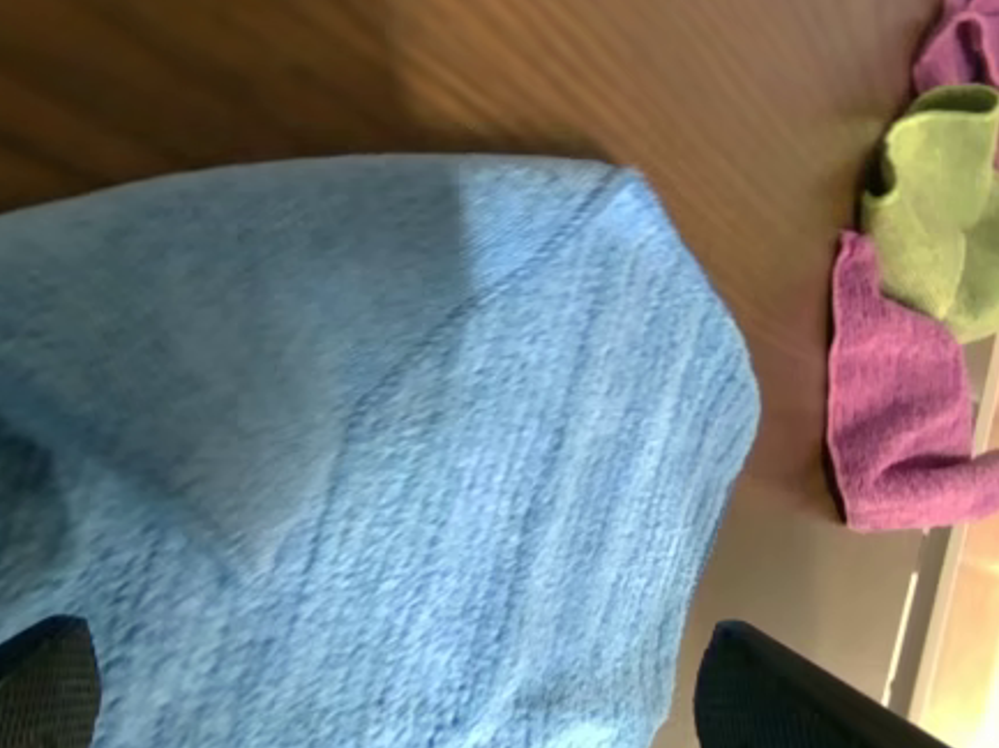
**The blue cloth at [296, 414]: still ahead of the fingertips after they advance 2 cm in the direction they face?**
yes

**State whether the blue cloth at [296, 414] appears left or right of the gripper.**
left

